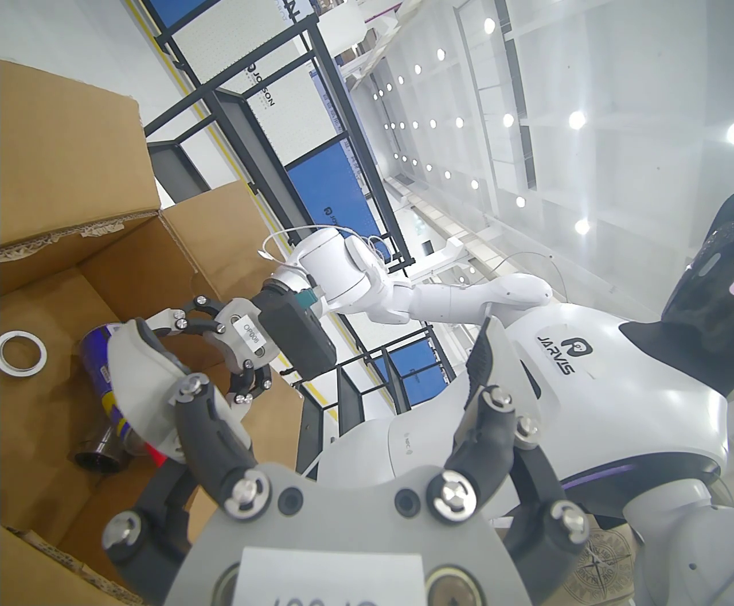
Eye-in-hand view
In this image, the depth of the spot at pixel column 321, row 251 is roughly 34.1 cm.
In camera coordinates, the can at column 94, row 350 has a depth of 28.8 cm.
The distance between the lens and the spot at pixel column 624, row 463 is 27.4 cm.
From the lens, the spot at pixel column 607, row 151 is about 384.1 cm away.
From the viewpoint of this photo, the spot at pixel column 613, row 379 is 31.1 cm away.
